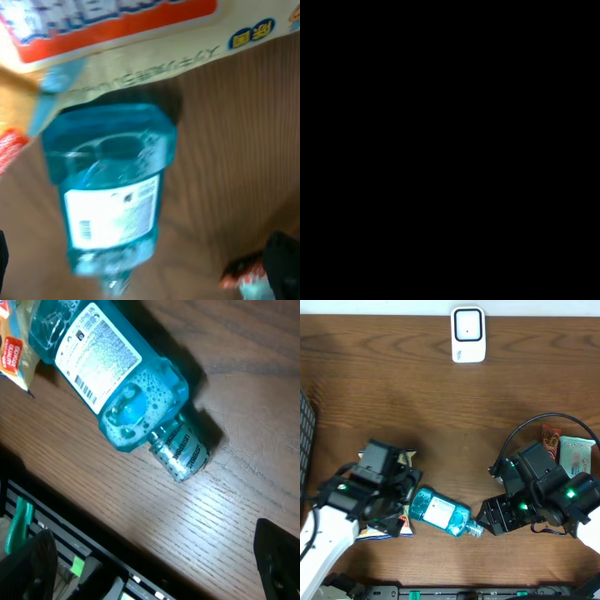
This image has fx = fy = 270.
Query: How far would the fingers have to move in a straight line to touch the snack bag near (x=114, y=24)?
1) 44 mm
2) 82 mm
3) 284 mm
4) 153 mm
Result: 2)
